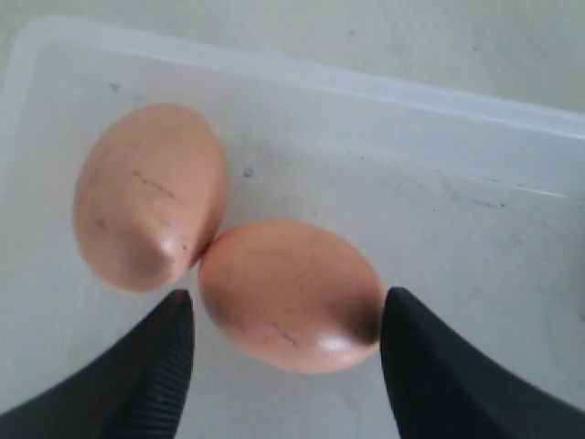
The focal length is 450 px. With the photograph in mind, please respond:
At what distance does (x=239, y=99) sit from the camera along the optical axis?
0.554ft

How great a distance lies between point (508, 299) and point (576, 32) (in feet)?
0.352

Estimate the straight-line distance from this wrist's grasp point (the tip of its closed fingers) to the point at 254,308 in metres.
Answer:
0.010

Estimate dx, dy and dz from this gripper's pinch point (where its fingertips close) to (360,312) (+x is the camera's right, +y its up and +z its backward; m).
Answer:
(0.019, 0.003, 0.002)

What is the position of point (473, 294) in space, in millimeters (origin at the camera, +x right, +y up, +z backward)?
(66, -34, -166)

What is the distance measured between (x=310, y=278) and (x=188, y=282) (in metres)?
0.057

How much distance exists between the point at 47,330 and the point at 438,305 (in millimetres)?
139

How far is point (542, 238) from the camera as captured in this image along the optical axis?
16.9cm

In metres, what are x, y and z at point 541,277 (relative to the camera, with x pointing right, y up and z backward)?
(0.092, -0.028, -0.168)

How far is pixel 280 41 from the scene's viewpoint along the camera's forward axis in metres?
0.171

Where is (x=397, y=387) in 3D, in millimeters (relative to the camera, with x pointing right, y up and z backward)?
(24, -41, -101)

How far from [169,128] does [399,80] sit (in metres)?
0.092

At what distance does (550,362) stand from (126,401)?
0.509 feet

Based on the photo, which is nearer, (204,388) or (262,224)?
(262,224)

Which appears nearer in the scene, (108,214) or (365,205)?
(108,214)

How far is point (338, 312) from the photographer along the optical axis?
0.116m

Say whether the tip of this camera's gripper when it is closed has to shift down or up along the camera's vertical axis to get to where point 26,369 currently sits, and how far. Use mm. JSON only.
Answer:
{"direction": "down", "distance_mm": 26}

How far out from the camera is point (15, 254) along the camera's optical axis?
0.161 metres

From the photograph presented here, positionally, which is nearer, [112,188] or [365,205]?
[112,188]

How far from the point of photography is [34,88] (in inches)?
6.57

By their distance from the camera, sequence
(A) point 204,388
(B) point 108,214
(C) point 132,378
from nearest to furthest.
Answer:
(C) point 132,378, (B) point 108,214, (A) point 204,388

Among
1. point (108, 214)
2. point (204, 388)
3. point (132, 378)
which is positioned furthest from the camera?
point (204, 388)

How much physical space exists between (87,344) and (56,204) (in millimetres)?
51

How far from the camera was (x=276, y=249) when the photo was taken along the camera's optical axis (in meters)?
0.122

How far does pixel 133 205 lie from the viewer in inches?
4.55

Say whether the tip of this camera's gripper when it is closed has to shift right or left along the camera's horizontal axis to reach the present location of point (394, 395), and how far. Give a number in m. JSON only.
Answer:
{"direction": "right", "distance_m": 0.024}

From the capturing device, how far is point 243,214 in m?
0.164
